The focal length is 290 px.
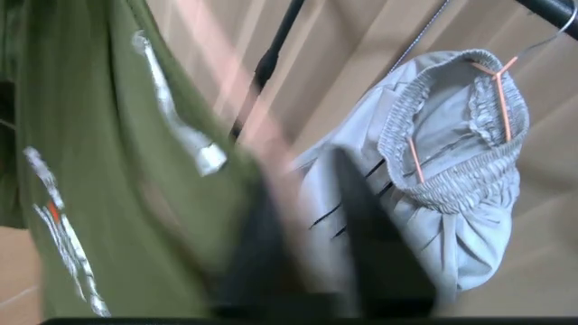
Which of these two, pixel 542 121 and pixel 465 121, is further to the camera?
pixel 542 121

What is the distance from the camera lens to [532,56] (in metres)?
0.525

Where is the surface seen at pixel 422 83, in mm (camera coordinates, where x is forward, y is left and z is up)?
(441, -204, 123)

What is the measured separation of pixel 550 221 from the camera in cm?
60.8

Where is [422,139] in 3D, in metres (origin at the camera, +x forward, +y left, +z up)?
(0.454, -0.209, 0.039)

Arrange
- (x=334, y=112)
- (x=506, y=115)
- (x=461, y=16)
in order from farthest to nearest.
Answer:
(x=334, y=112) > (x=461, y=16) > (x=506, y=115)

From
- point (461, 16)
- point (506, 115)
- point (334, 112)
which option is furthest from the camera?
point (334, 112)

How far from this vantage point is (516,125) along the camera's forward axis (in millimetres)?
317

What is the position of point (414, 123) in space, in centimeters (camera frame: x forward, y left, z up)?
(47.0, -20.3, 6.6)

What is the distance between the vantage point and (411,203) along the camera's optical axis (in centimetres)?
36.3

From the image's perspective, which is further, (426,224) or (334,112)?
(334,112)

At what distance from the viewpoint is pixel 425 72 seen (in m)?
0.423

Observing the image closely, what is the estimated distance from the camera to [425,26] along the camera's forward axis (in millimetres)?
554

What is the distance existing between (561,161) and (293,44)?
0.625 m

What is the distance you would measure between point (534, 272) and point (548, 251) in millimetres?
64

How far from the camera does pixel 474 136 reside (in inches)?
14.43

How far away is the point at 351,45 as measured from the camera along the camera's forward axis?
27.58 inches

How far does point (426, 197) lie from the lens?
32.5 centimetres

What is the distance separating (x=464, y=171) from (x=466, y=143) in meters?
0.082

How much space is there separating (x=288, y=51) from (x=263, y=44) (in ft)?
0.413

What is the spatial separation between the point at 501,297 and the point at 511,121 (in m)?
0.617

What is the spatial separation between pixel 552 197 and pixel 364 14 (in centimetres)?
55.0

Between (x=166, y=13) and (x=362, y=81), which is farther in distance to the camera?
(x=166, y=13)
